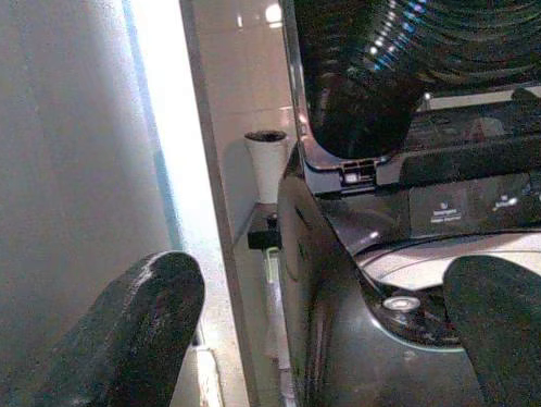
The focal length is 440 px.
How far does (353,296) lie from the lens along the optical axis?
0.884 ft

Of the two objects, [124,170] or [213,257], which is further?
[213,257]

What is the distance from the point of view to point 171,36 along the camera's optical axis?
181mm

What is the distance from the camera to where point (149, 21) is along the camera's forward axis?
0.595 ft

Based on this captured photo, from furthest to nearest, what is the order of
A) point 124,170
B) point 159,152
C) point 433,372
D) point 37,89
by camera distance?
point 433,372 > point 159,152 > point 124,170 > point 37,89

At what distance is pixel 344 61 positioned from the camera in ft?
1.816

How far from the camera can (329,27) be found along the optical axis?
0.553m

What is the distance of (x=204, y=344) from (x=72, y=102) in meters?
0.124

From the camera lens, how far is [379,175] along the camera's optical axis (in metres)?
0.601

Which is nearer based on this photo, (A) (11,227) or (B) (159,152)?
(A) (11,227)

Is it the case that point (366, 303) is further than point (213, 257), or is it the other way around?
point (366, 303)

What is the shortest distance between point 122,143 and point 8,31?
0.193 ft

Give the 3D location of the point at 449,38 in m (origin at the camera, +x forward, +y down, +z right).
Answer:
(0.536, -0.199, 0.217)

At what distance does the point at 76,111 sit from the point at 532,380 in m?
0.141

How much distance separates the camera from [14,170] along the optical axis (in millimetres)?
109

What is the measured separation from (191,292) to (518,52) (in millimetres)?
592

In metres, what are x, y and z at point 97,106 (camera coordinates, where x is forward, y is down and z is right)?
(0.158, -0.034, -0.060)

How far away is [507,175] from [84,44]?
1.961ft

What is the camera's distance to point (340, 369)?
0.258 m

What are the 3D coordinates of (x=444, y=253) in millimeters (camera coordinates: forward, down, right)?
(633, 72, 254)

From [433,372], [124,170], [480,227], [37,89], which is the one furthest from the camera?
[480,227]

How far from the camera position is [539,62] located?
1.808ft
